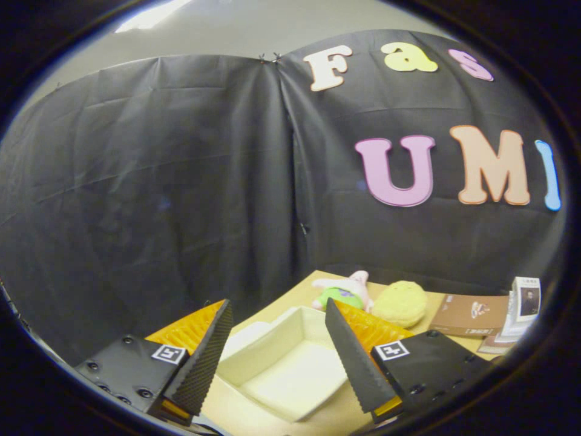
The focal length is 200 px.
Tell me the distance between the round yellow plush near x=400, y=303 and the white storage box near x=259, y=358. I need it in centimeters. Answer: Looks like 36.9 centimeters.
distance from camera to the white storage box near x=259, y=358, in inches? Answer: It's roughly 12.0 inches from the lens.
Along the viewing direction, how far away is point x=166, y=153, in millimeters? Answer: Maybe 614 millimeters.
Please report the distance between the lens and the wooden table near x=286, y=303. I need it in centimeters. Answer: Its depth is about 62.6 centimeters.
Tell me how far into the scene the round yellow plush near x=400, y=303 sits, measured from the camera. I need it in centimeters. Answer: Somewhere near 40.7 centimeters.
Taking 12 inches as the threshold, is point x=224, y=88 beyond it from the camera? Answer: yes
